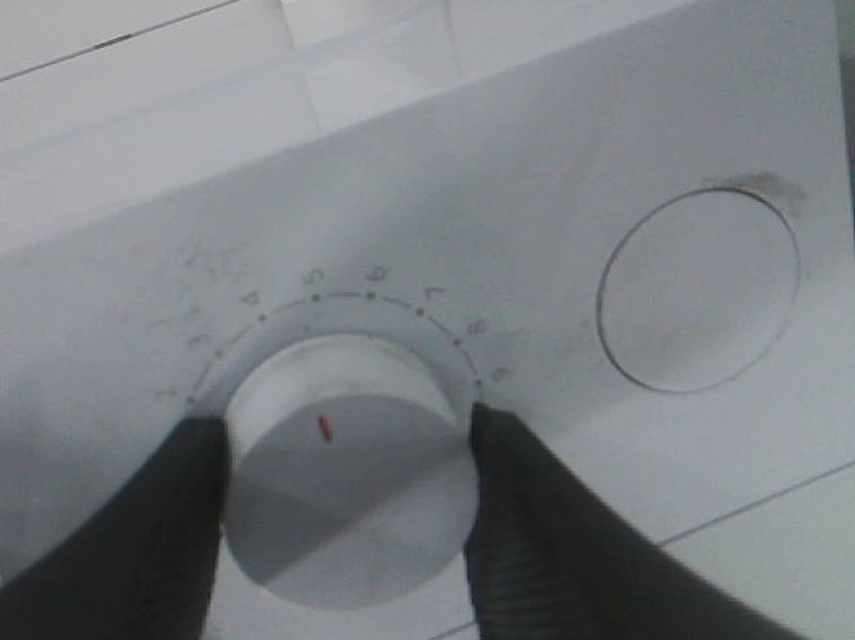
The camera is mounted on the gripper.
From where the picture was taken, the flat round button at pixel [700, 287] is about 13.4 centimetres away.
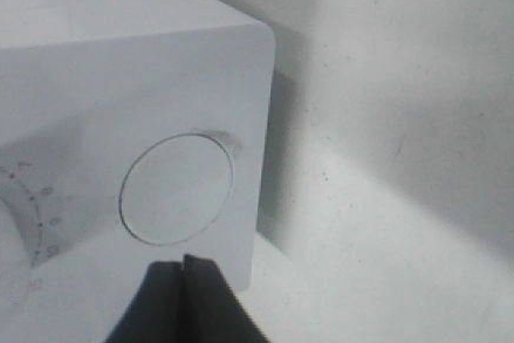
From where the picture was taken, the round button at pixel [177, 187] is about 16.9 centimetres away.
